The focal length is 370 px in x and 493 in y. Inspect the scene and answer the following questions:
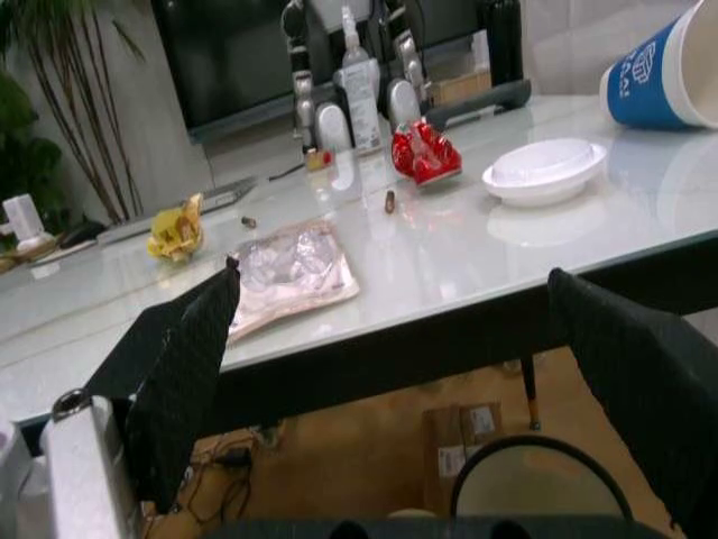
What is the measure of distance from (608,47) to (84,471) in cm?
176.6

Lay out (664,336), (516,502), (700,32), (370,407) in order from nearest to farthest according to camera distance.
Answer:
1. (664,336)
2. (700,32)
3. (516,502)
4. (370,407)

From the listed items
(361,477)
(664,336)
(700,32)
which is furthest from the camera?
(361,477)

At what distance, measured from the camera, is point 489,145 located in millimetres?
515

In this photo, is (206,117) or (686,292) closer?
(686,292)

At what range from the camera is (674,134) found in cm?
33.8

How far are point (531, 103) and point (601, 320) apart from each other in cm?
74.1

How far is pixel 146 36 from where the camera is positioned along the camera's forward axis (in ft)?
7.738

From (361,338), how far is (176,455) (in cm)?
14.0

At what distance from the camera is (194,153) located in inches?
101.18

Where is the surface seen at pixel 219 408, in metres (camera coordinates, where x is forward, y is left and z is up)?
(0.236, 0.089, -0.066)

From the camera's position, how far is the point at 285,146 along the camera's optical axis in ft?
8.329

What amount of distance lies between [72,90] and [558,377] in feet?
9.257

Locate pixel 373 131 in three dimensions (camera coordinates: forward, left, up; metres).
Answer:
(0.747, -0.034, 0.217)

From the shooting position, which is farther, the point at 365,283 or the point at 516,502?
the point at 516,502

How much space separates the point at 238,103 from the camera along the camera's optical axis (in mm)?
2367

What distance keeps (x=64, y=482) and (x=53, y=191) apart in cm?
319.4

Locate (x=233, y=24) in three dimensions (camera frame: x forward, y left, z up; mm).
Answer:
(2226, 756, 1150)

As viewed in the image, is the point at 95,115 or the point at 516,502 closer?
the point at 516,502

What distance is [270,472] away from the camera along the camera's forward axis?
4.329 ft

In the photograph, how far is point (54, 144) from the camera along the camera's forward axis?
2.331 m

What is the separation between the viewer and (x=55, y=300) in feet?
1.580

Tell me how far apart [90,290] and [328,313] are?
40.8 cm
